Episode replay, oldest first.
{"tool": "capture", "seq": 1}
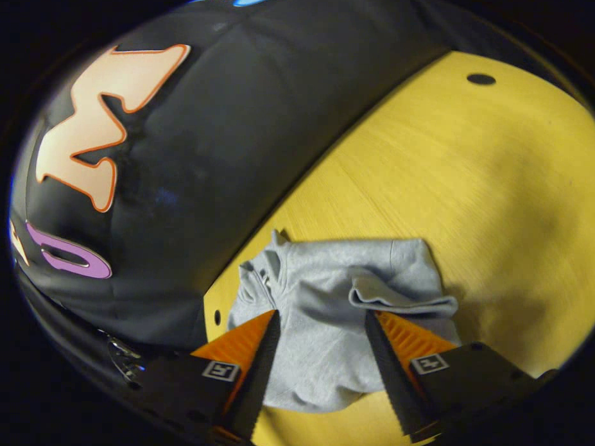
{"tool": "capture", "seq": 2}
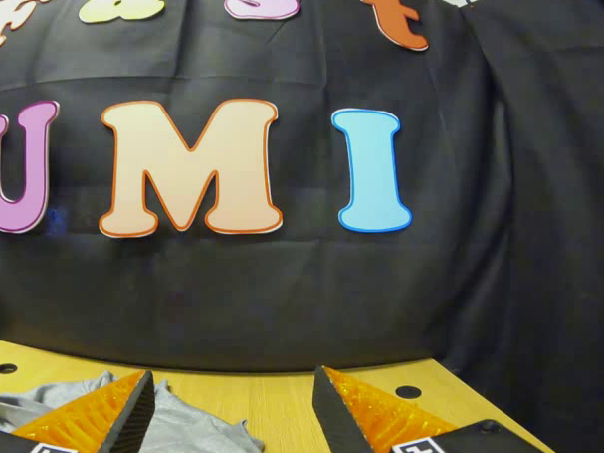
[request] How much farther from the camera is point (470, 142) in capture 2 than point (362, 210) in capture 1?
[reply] 0.453 m
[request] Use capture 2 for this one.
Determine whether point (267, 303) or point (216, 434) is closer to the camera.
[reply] point (216, 434)
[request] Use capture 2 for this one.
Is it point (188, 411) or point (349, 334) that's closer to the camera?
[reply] point (188, 411)
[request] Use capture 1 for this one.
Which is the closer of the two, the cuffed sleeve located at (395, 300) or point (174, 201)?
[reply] the cuffed sleeve located at (395, 300)
